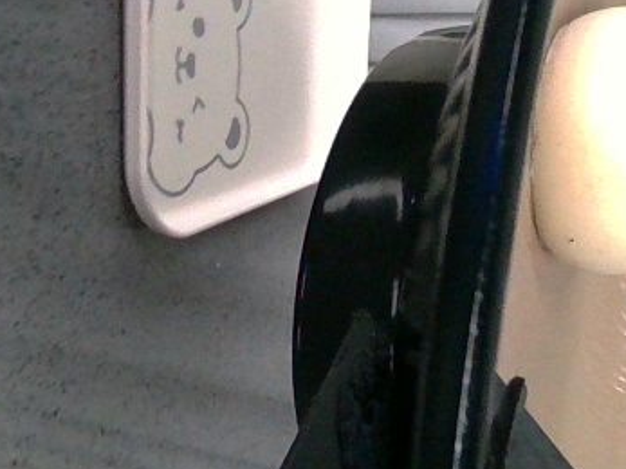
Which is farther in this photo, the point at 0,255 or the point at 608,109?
the point at 0,255

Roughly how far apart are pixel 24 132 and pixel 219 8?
12.7 cm

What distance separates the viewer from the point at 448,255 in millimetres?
66

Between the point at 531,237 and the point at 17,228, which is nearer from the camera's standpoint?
the point at 531,237

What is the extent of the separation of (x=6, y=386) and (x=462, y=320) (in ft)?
0.69

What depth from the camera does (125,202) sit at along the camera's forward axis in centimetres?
28.4

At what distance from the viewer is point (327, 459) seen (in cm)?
7.2

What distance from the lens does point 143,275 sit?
30.4 cm

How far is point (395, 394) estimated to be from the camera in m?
0.08

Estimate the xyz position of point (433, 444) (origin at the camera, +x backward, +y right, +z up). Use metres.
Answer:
(-0.066, 0.011, -0.019)

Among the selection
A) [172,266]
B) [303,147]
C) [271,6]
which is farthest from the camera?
[303,147]

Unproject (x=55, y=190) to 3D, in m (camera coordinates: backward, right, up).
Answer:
(-0.246, -0.088, 0.015)

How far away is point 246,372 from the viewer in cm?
41.6

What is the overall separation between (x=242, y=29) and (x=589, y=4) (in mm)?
218

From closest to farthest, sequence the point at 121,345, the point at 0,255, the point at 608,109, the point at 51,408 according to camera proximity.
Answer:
1. the point at 608,109
2. the point at 0,255
3. the point at 51,408
4. the point at 121,345

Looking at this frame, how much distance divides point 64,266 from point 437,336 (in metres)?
0.21

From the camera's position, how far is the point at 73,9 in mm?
241

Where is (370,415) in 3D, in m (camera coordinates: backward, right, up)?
(-0.078, 0.006, -0.019)

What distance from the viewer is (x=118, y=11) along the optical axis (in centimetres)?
26.2

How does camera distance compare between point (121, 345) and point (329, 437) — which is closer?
point (329, 437)

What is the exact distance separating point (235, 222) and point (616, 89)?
0.857ft

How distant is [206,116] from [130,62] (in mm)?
64

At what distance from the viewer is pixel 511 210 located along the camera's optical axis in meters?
0.07
